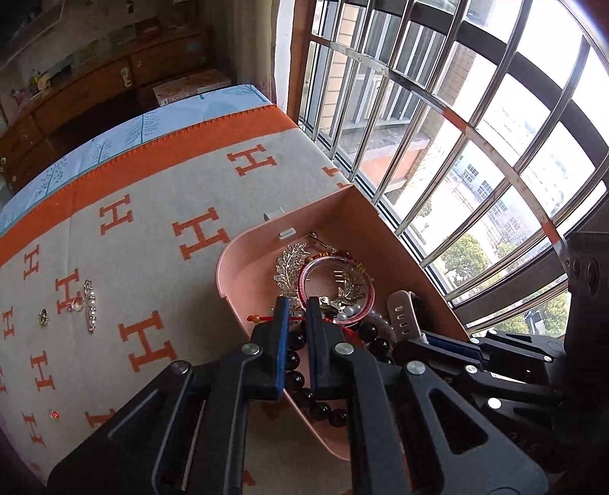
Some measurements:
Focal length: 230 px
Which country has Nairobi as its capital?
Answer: Kenya
So is point (224,279) further from the camera than 10 cm, would you say? Answer yes or no.
Answer: yes
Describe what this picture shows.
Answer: A black gripper reaches into a pink container of jewelry on a cloth patterned with the letter H, beside a barred window.
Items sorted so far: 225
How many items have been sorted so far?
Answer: So far, 225 items have been sorted.
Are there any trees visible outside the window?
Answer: Yes, there are.
depth from camera for point (327,113)
Answer: Roughly 76.5 cm.
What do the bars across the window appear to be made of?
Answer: They appear to be made of metal.
Let me know the depth of the H-patterned blanket at (160,190).
Answer: Looks like 22.7 cm.
Distance of the open pink jewelry box at (228,267) from the lens?
Answer: 16.0 cm.
